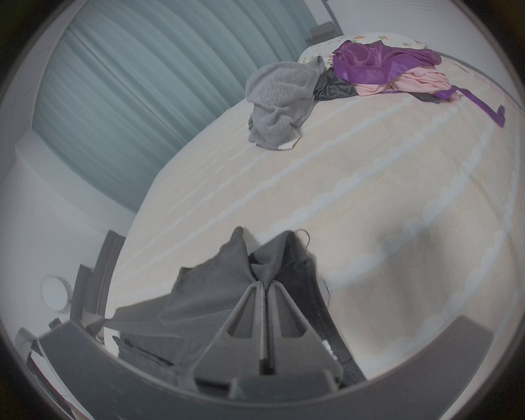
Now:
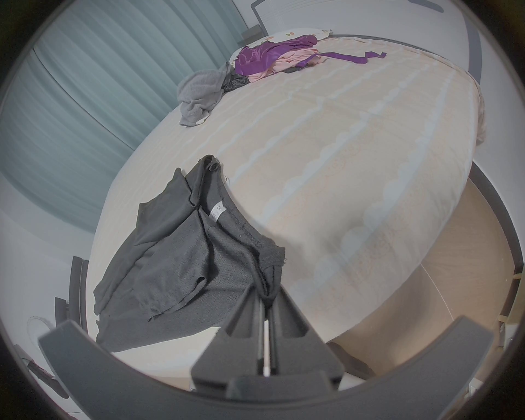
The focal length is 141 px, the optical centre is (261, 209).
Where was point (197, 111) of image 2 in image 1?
[284, 129]
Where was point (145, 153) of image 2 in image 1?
[195, 160]
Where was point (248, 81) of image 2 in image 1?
[355, 92]
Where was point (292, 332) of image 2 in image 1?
on the gripper
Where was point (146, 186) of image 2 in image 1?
[192, 230]
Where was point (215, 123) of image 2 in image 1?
[322, 165]
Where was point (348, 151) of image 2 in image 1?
out of view
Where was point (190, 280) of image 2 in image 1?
out of view
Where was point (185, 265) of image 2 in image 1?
out of view
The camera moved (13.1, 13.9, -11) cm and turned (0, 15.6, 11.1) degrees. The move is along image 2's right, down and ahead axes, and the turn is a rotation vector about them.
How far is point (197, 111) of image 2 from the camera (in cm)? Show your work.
Match in image 1: (284, 129)
Lens distortion: too large to triangulate
Depth ~ 31.7 cm
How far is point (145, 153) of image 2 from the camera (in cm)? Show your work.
Match in image 1: (195, 160)
Lens distortion: too large to triangulate
Depth ~ 53.8 cm
